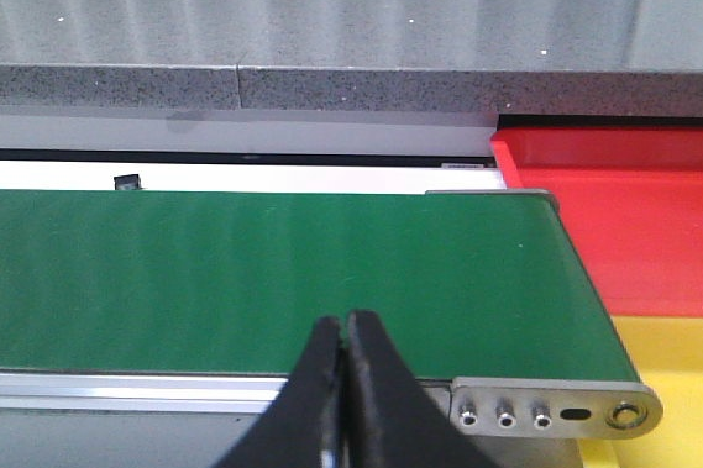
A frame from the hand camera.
Am I supposed to move up or down in my camera frame to point at the yellow tray @ (685,463)? -> down
How much further along its pointing direction must the tool tip go to reach the level of the yellow tray @ (685,463)? -> about 12.5 cm
Give the lateral move that would center the gripper on the yellow tray @ (685,463). -> right: 15.4 cm
